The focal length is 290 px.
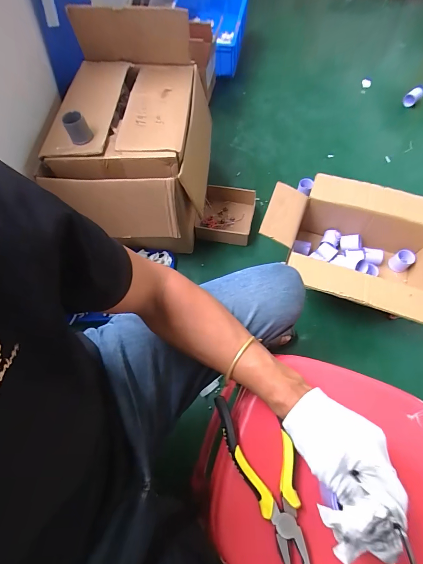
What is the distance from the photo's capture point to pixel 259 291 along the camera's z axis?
404mm

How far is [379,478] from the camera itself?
25.7 centimetres

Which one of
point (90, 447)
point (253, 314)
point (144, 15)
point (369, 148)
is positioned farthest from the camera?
point (369, 148)

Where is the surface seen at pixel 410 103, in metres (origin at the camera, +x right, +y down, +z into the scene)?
(0.820, -0.733, 1.188)

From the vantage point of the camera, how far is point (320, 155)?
3.765ft

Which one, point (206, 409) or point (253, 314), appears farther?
point (206, 409)

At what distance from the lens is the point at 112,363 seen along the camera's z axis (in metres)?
0.405

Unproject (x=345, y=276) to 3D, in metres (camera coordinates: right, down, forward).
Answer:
(0.338, -0.014, 0.728)

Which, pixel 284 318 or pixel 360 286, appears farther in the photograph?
pixel 360 286

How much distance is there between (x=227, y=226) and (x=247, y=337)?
2.379ft

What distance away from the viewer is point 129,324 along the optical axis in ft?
1.439

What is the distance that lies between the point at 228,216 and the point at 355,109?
0.745 meters

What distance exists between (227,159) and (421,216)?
755 mm

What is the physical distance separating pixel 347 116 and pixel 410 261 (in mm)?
691

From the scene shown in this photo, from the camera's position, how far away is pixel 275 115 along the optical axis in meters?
1.363

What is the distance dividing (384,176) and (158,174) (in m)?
0.903

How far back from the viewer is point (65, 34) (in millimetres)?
826

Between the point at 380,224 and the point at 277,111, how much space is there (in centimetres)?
80.3

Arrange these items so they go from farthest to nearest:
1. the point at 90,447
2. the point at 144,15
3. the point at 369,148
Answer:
1. the point at 369,148
2. the point at 144,15
3. the point at 90,447

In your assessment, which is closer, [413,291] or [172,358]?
[172,358]

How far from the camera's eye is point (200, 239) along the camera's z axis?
1.037 m

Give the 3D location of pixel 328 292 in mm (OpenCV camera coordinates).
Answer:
(287, 25, 710)

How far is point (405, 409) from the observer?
14.88 inches
